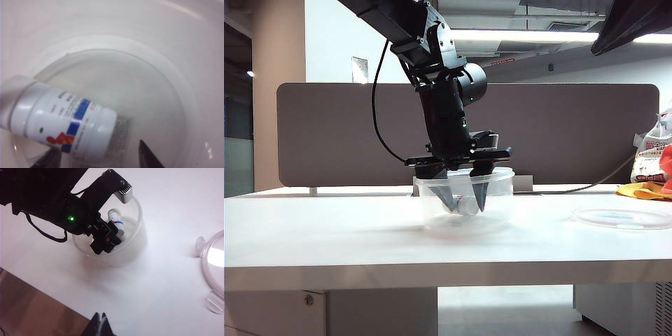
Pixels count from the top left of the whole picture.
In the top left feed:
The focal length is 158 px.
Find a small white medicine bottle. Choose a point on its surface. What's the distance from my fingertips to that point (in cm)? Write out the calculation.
Where the fingertips would meet: at (99, 148), depth ≈ 9.5 cm
Small white medicine bottle: at (60, 122), depth ≈ 8.1 cm
Forward = object depth − fingertip depth = 8.1 − 9.5 = -1.4 cm
Right of the fingertips ≈ -1.9 cm
Down from the fingertips ≈ -1.9 cm
Distance = √(forward² + right² + down²) = √((-1.4)² + (-1.9)² + (-1.9)²) = 3.0 cm
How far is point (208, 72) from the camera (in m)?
0.121
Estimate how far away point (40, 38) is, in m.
0.113
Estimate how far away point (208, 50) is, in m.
0.120
